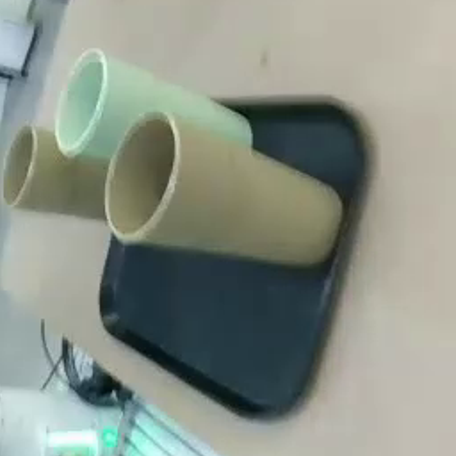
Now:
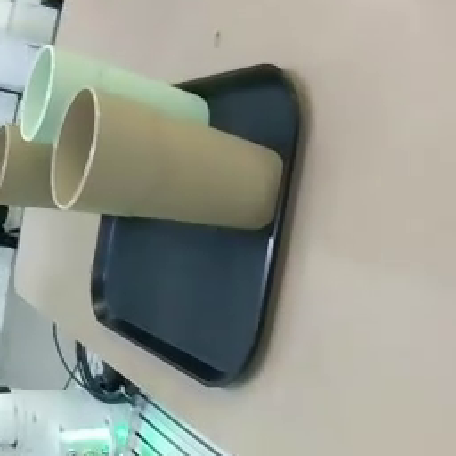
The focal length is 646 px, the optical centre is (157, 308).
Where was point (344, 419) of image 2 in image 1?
out of view
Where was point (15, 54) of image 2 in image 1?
out of view
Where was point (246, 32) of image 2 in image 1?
[299, 58]
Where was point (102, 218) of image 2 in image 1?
hidden
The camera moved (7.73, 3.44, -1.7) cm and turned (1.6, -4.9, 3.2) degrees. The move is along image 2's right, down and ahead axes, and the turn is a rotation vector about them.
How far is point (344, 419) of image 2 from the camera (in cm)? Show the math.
In image 1: out of view, so can't triangulate
Depth ≈ 39.9 cm
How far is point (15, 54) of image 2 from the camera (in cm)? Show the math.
In image 1: out of view, so can't triangulate
Depth ≈ 386.7 cm
